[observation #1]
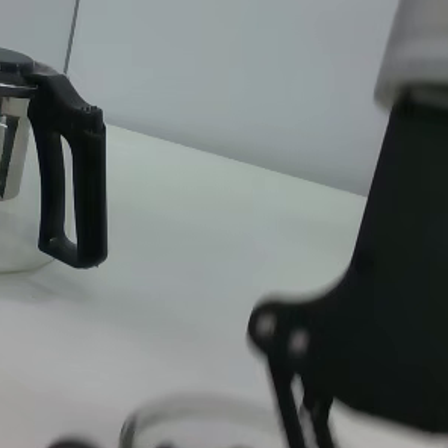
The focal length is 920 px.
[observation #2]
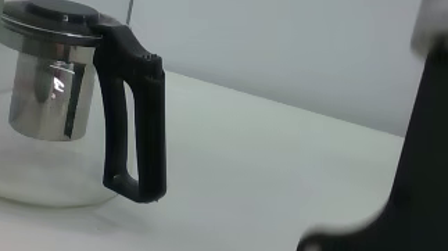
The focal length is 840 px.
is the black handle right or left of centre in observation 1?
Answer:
Left.
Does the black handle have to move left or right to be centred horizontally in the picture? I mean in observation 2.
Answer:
Right.
